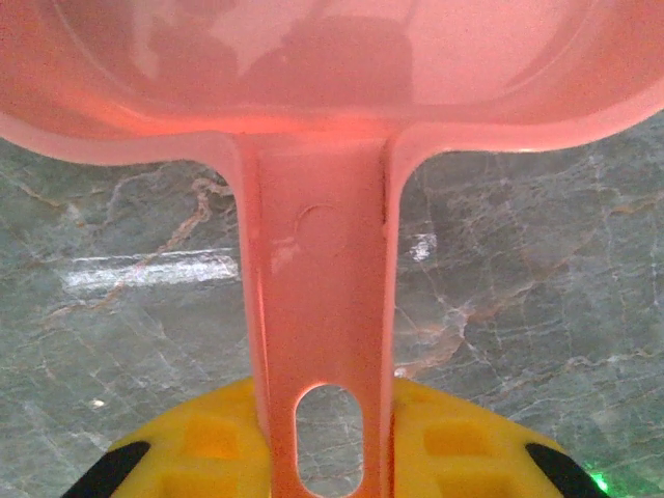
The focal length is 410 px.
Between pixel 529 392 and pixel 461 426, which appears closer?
pixel 461 426

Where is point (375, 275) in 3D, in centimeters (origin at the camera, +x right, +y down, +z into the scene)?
(0.7, 0.5, 7.1)

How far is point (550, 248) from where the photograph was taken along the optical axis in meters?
0.117

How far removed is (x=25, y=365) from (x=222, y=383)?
59 millimetres

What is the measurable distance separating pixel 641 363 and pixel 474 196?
0.090 meters

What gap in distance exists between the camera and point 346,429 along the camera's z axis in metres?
0.140

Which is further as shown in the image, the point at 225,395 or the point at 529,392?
the point at 529,392

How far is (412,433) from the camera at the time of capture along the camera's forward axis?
2.62 inches

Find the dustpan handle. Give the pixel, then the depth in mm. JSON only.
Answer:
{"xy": [316, 291], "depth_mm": 73}

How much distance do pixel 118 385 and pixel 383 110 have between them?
114 millimetres

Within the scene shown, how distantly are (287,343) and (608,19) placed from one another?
0.327 ft

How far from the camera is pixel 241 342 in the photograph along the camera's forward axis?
123 millimetres

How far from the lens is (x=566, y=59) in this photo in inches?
3.72

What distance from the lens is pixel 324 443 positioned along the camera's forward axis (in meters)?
0.142

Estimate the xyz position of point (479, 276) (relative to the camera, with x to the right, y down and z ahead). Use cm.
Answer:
(4.2, 0.9, 11.9)

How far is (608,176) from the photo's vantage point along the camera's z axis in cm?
11.0

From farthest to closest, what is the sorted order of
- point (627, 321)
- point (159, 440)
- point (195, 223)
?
point (627, 321), point (195, 223), point (159, 440)

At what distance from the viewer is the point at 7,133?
6.6cm
